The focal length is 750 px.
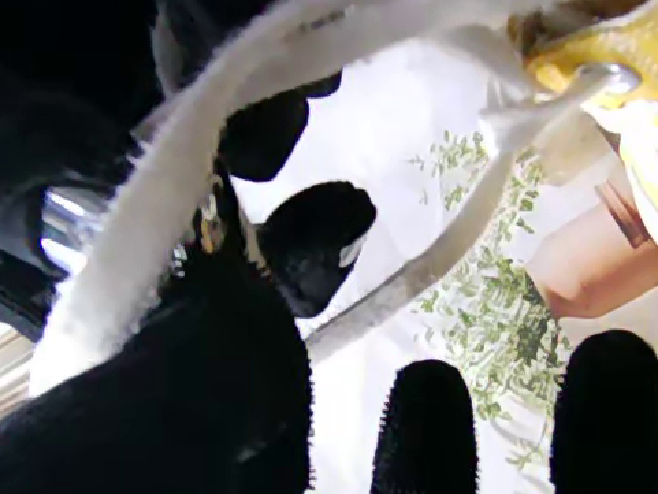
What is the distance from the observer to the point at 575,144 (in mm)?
565

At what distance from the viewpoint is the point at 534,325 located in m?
0.538

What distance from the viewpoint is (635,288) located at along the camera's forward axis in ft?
1.647

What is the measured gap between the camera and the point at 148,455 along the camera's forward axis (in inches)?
2.57

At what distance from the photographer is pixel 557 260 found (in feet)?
1.772

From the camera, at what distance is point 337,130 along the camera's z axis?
27.34 inches

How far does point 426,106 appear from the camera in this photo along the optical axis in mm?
663

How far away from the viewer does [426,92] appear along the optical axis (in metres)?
0.667

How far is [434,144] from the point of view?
646 millimetres
